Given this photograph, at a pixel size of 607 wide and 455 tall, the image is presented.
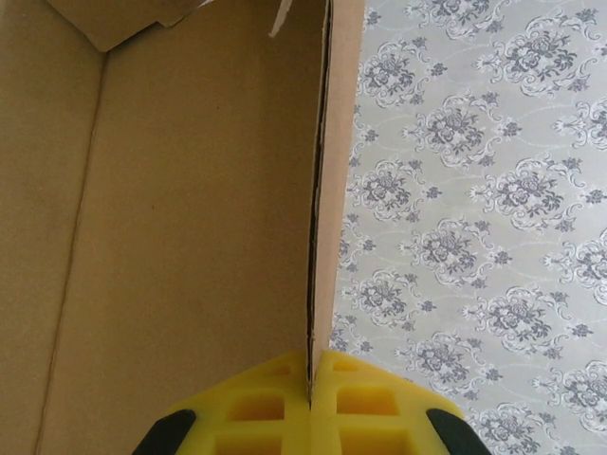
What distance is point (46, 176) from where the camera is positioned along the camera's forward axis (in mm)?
166

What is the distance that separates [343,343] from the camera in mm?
431

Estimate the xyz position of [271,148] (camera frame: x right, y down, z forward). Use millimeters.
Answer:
(-11, -27, 128)

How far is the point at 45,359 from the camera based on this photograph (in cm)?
17.6

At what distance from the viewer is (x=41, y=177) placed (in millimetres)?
164

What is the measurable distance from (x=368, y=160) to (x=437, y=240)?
10.8 cm

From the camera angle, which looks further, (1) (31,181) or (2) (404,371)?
(2) (404,371)

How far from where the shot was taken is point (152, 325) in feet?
0.49

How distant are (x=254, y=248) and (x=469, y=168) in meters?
0.28

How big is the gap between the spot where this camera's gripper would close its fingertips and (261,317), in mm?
36

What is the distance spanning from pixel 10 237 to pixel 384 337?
34.8 centimetres

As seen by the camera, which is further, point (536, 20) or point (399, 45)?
point (399, 45)

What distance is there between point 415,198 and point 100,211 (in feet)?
0.95

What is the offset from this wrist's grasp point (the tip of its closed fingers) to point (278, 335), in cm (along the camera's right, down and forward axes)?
(-1.0, -0.1, 2.7)

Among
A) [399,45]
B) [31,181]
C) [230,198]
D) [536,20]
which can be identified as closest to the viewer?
[230,198]

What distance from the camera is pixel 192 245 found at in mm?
142

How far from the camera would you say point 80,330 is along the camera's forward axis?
0.561 feet

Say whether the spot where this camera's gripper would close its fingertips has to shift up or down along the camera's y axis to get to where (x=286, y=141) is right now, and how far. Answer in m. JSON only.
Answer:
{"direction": "up", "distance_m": 0.064}

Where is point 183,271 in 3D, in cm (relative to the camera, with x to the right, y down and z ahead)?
(-4.7, 1.7, 14.4)

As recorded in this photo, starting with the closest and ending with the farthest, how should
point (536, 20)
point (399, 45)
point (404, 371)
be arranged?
point (536, 20) → point (399, 45) → point (404, 371)

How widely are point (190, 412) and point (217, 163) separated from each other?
3.73 inches

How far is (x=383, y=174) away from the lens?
1.264ft

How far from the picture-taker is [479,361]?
0.36 m

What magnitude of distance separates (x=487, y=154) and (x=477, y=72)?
2.92 inches

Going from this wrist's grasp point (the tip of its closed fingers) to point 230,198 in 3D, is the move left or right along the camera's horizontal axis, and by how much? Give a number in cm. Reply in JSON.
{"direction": "left", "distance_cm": 2.8}

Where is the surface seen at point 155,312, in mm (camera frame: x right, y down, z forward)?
(-61, 34, 150)
